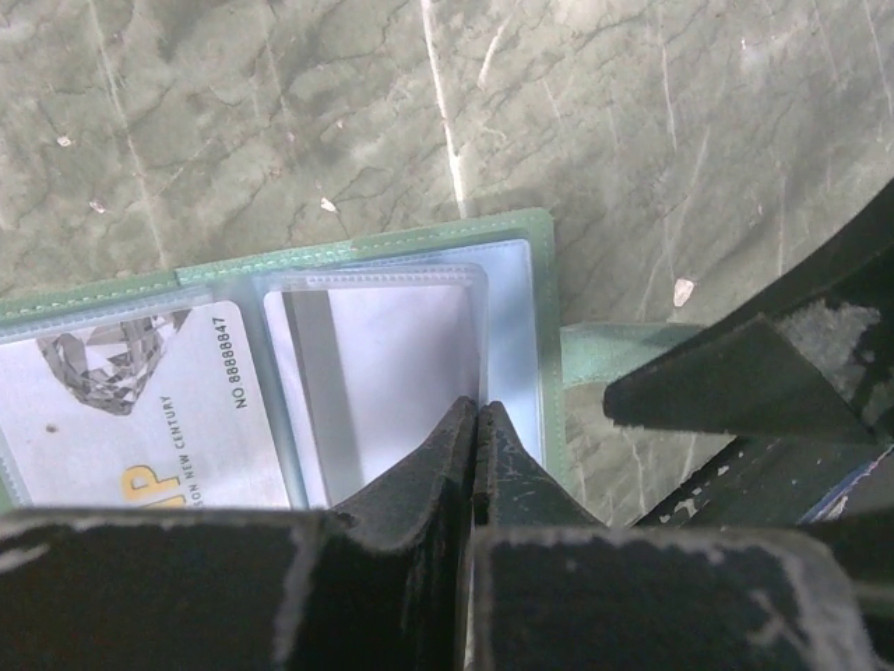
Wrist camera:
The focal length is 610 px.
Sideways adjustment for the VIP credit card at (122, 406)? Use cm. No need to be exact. About 9 cm left, I think.
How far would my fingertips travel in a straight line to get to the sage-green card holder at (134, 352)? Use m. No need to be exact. The gap is 0.09 m.
